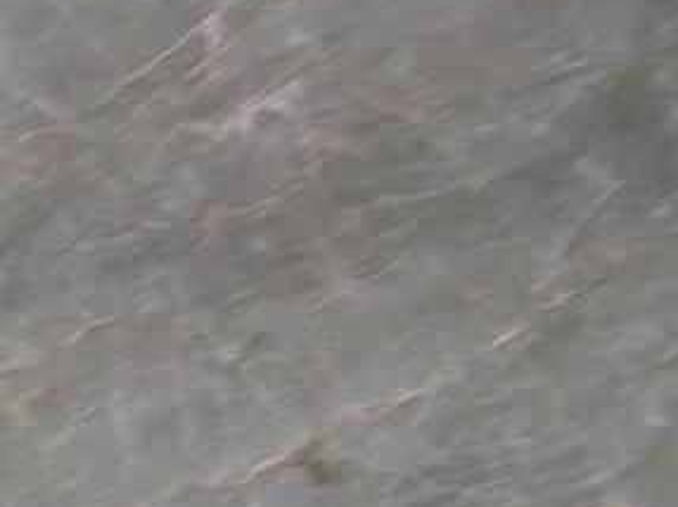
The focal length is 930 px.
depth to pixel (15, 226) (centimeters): 26.4
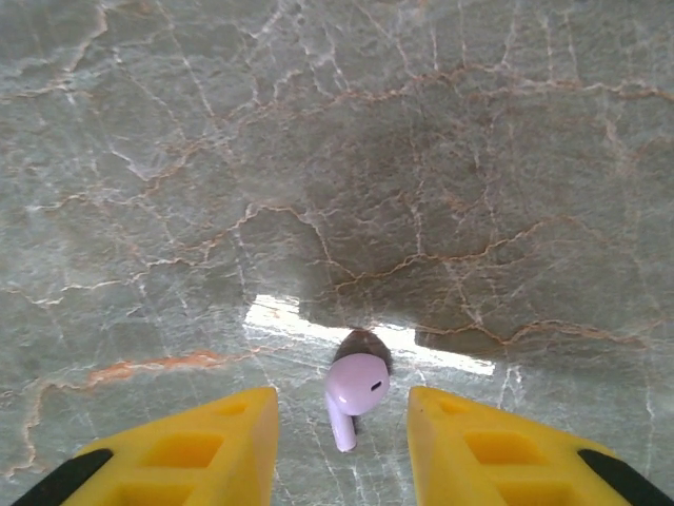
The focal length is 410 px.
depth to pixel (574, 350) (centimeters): 10.0
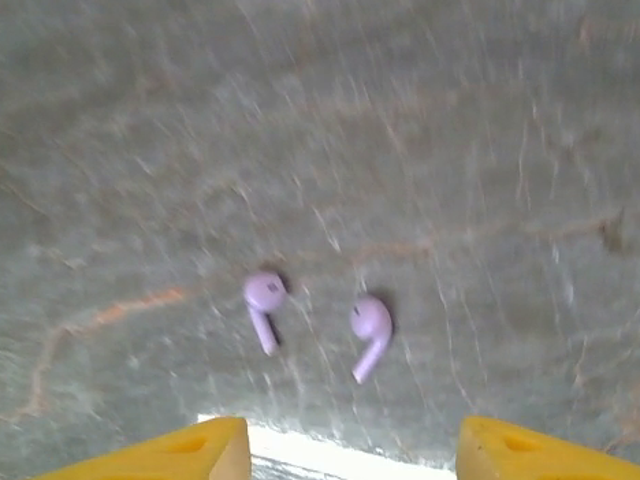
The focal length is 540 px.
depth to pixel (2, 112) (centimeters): 28.2
